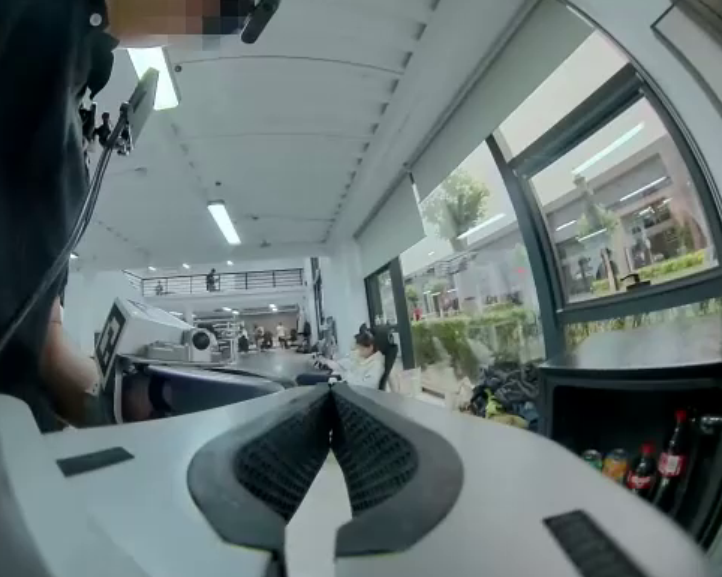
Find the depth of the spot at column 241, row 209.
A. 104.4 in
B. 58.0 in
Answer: A
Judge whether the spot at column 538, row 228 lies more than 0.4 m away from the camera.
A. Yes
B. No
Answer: A
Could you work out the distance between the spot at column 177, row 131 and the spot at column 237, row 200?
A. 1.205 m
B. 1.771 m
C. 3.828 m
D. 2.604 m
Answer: A
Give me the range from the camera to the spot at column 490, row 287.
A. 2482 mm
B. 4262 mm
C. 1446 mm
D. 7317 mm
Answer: C
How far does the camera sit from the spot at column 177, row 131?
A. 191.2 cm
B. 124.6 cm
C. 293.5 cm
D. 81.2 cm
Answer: B
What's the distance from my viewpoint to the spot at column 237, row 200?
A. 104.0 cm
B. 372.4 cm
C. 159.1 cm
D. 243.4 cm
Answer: D
